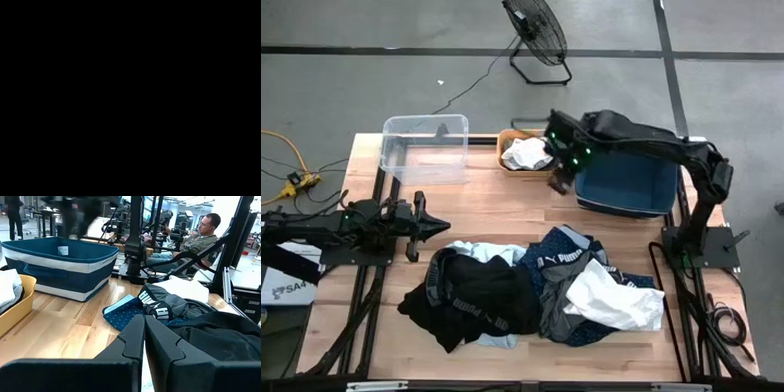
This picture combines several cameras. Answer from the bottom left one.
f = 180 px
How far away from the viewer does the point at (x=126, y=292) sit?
64.7 cm

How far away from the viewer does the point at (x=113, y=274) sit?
78.1 cm

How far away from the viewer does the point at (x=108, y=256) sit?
56.4 cm

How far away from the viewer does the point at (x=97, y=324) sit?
43.4 cm

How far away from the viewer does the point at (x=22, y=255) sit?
46.7 cm

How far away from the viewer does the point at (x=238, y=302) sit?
78.9 cm

